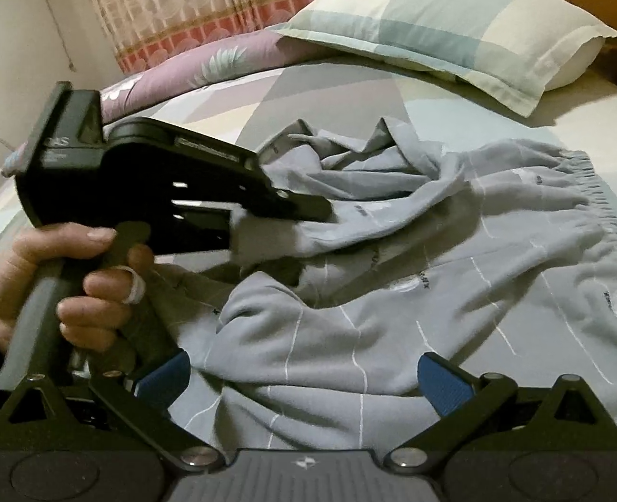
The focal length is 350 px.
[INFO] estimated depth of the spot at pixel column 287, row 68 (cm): 81
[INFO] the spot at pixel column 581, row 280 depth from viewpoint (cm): 17
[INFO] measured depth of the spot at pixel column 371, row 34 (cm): 58
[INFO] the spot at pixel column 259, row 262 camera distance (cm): 22
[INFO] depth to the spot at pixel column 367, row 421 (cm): 13
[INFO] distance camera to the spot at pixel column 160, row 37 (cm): 208
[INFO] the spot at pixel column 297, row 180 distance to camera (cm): 28
